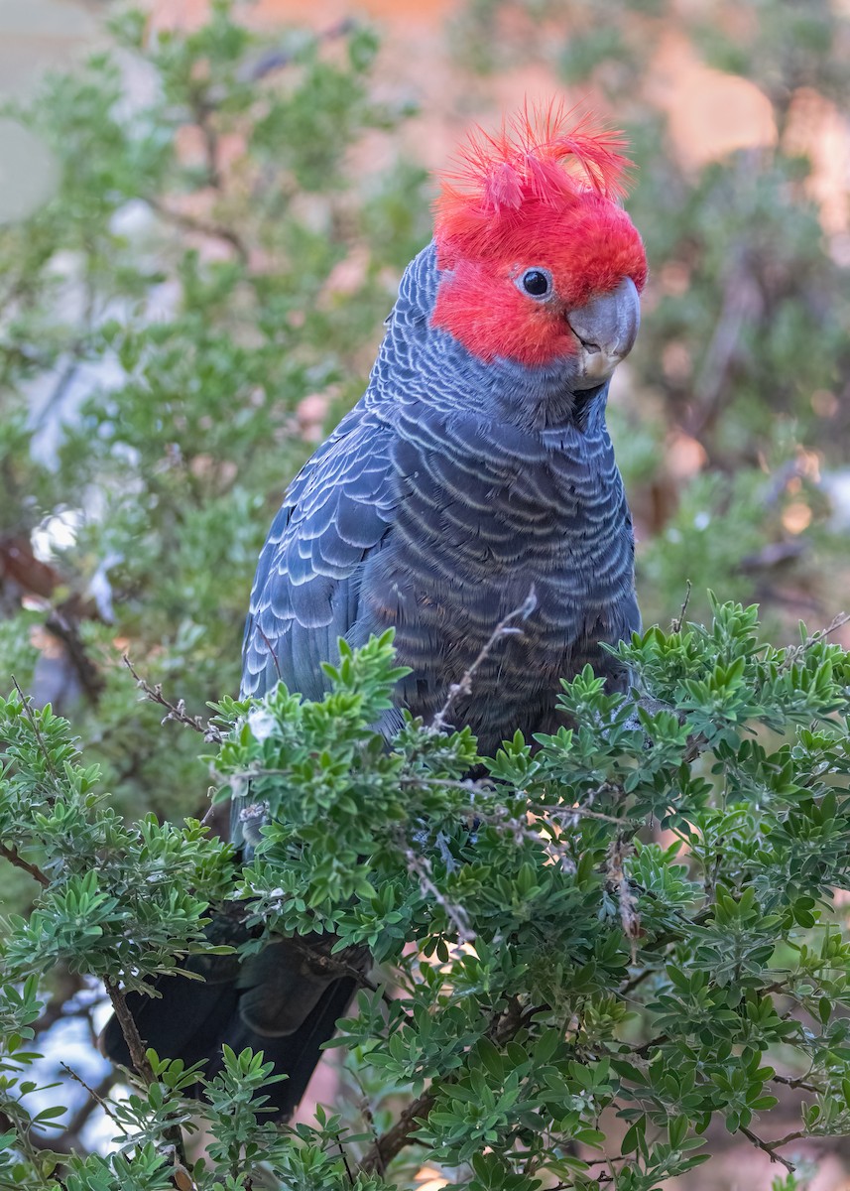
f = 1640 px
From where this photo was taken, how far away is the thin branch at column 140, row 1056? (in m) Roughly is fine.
0.47 metres
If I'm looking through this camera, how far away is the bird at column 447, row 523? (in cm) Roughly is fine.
53 centimetres
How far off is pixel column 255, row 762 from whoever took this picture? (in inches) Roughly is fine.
16 inches
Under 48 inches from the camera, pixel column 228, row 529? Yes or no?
Yes
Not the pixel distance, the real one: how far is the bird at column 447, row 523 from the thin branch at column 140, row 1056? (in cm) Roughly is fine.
19 centimetres
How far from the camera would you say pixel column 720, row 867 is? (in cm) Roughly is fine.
47 centimetres
